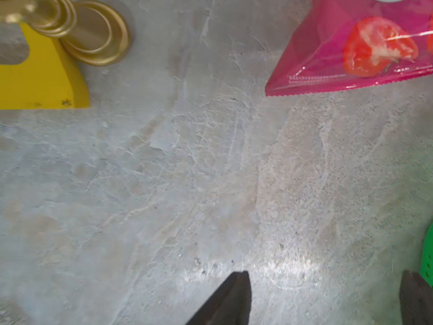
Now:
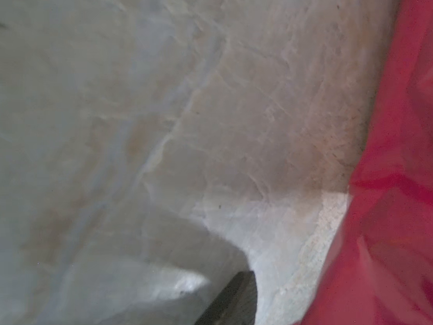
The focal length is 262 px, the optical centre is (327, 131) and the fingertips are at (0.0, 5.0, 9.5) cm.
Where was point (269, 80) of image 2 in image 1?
out of view
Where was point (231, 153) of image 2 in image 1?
[240, 24]
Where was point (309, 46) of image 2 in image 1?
out of view
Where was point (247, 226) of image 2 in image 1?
[259, 65]
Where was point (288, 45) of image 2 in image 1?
out of view
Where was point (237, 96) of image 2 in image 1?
out of view
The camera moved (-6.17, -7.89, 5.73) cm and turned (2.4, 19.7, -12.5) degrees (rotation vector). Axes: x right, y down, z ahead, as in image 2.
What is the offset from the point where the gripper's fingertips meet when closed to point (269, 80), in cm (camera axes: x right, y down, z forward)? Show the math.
Match in image 1: out of view, so can't triangulate
Estimated depth ~ 8.7 cm
Right of the camera = (x - centre x) * depth / focal length = (269 - 327) * 8.7 / 262 = -1.9 cm
Down from the camera = (y - centre y) * depth / focal length = (80 - 131) * 8.7 / 262 = -1.7 cm
Offset = (right, down, depth) - fingertips = (-1.9, -1.7, 8.7) - (0.0, 5.0, 9.5) = (-1.9, -6.7, -0.8) cm
Between the fingers? no
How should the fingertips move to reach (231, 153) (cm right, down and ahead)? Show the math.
Match in image 1: (240, 24)
Lens distortion: small, but non-square pixels can throw off triangulation
Estimated depth ~ 8.4 cm
Right of the camera = (x - centre x) * depth / focal length = (231 - 327) * 8.4 / 262 = -3.1 cm
Down from the camera = (y - centre y) * depth / focal length = (153 - 131) * 8.4 / 262 = 0.7 cm
Offset = (right, down, depth) - fingertips = (-3.1, 0.7, 8.4) - (0.0, 5.0, 9.5) = (-3.1, -4.3, -1.1) cm
Between the fingers? no
